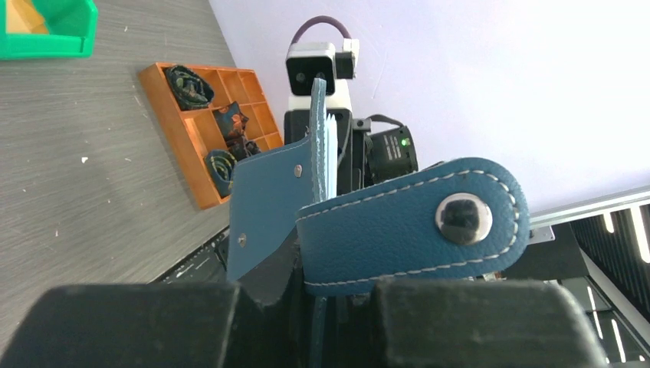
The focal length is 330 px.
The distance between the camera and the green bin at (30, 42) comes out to 377 millimeters.
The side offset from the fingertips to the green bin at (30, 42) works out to 336 millimeters left.
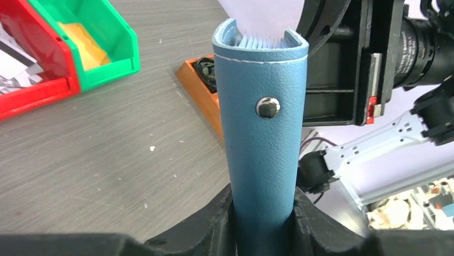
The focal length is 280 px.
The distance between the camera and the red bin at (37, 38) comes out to 385 millimeters.
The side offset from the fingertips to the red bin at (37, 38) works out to 314 millimeters left.
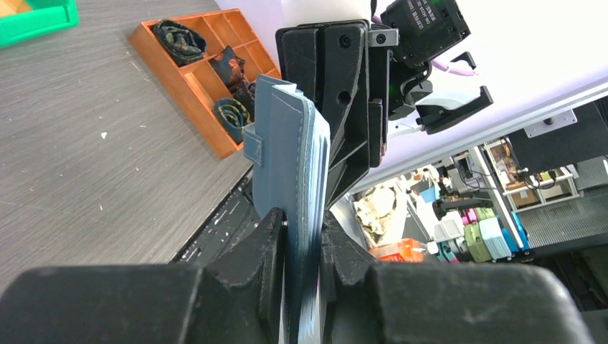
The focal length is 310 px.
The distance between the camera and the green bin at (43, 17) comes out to 375 millimeters.
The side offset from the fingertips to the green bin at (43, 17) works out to 316 millimeters left.
